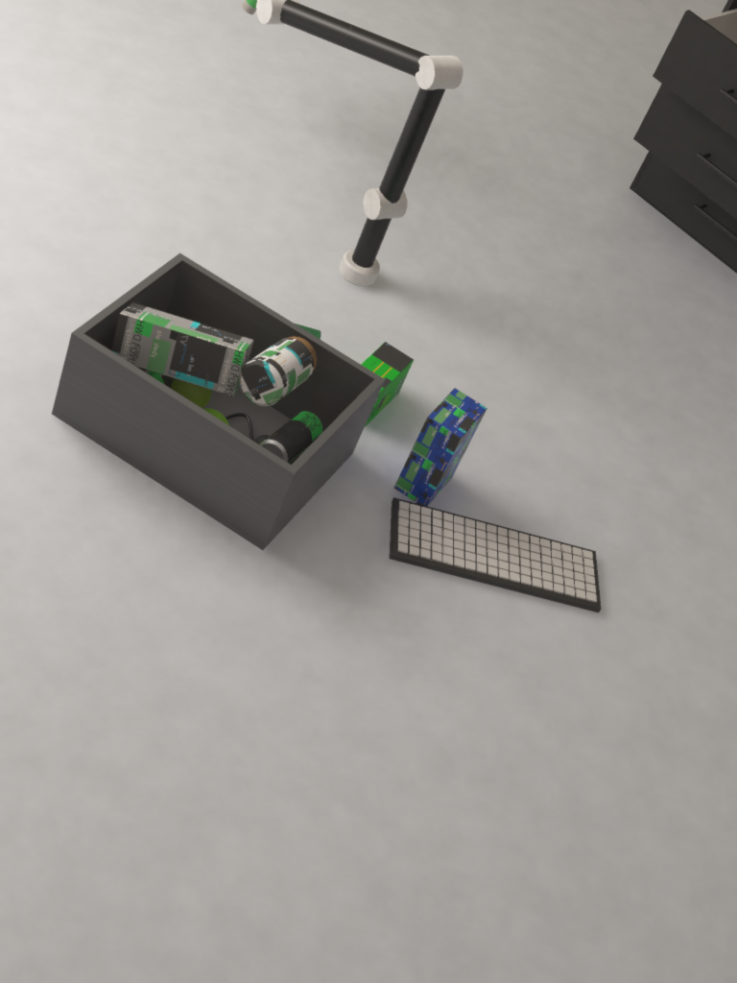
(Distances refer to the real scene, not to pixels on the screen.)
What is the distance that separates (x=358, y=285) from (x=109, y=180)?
1.654 ft

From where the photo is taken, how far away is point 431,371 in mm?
2790

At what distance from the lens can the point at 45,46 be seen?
3.129 meters

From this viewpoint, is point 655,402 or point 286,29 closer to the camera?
point 655,402

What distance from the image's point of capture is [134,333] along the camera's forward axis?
2.346 meters

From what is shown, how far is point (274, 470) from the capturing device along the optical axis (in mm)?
2249

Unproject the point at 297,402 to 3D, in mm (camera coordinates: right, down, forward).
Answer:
(-117, -147, 2547)

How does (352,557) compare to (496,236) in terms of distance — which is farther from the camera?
(496,236)

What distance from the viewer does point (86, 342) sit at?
228.9cm

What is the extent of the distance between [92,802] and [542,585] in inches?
33.62

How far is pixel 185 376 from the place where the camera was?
2.359m

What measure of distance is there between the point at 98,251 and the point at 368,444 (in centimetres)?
60.4

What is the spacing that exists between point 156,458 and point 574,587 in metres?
0.703

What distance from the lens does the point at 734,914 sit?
2153 millimetres

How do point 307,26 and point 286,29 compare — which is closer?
point 307,26

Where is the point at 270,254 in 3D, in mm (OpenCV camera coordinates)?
(-184, -443, 2881)

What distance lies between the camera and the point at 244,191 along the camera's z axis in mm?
2998
